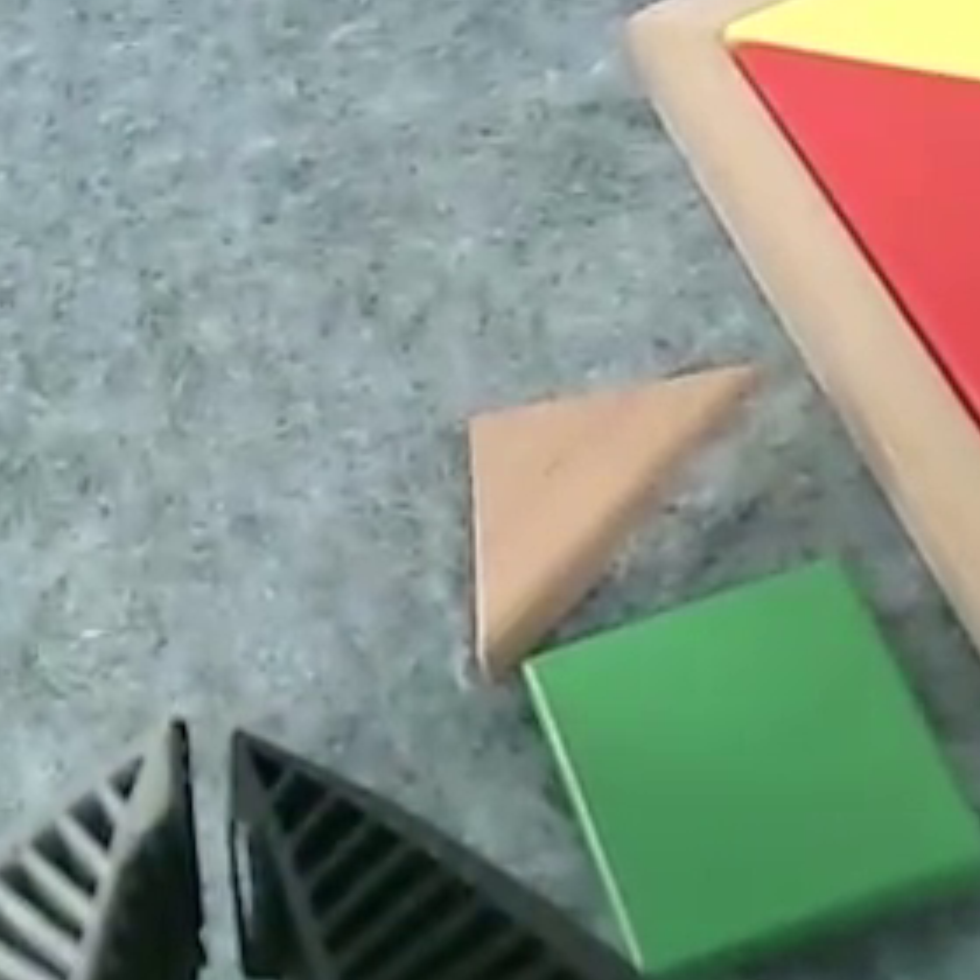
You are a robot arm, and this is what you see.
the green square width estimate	3.5 centimeters.
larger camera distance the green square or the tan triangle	The tan triangle.
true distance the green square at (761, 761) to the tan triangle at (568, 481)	4.1 centimeters.
